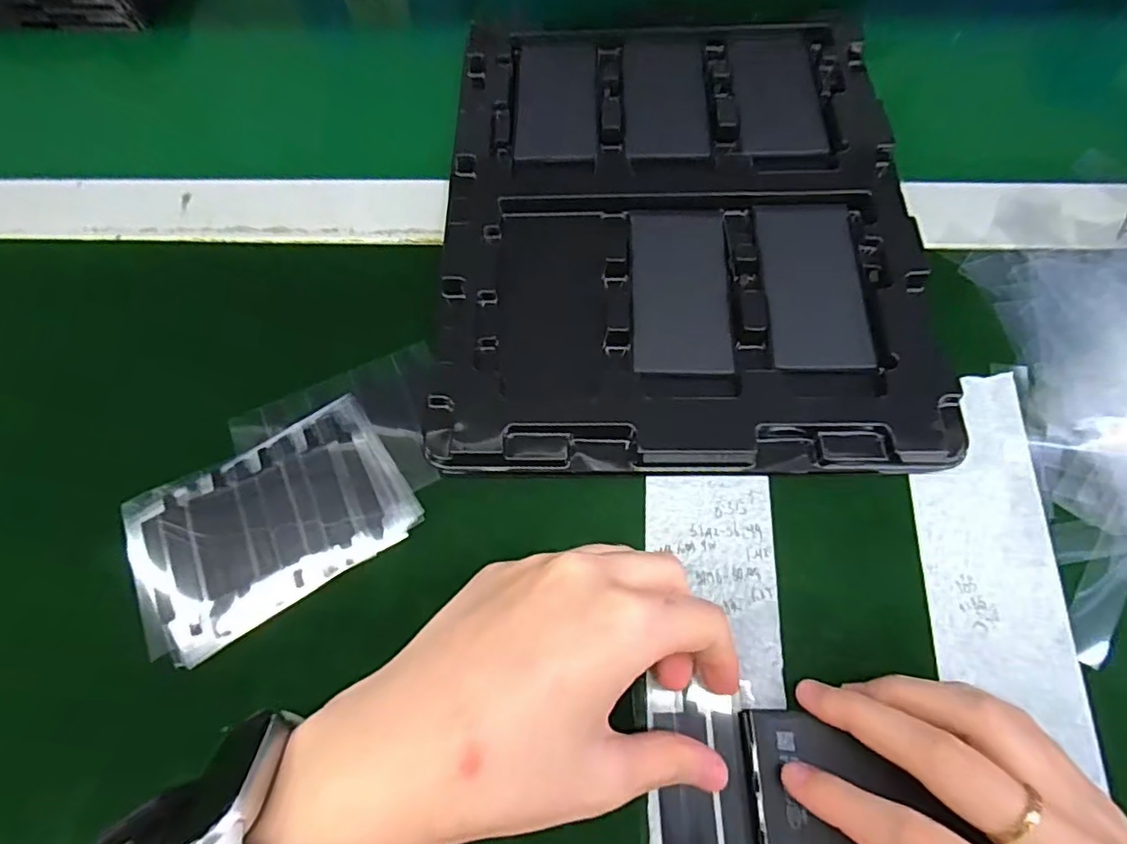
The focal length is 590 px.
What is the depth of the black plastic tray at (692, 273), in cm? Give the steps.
Edges: (421, 425), (966, 425)
True size ~ 27.0 cm
Size in the image = 966 - 421 = 545 px
Distance from the camera = focal length * true size / size in the image = 590 * 27.0 / 545 = 29.2 cm
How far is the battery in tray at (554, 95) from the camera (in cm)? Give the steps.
Edges: (553, 44), (553, 162)
True size ~ 6.5 cm
Size in the image = 162 - 44 = 118 px
Distance from the camera = focal length * true size / size in the image = 590 * 6.5 / 118 = 32.5 cm
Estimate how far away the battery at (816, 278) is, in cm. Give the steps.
Edges: (806, 206), (828, 371)
True size ~ 7.5 cm
Size in the image = sqrt((828 - 806)**2 + (371 - 206)**2) = 166 px
Distance from the camera = focal length * true size / size in the image = 590 * 7.5 / 166 = 26.7 cm
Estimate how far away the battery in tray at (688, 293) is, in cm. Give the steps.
Edges: (679, 214), (683, 374)
True size ~ 7.4 cm
Size in the image = sqrt((683 - 679)**2 + (374 - 214)**2) = 160 px
Distance from the camera = focal length * true size / size in the image = 590 * 7.4 / 160 = 27.3 cm
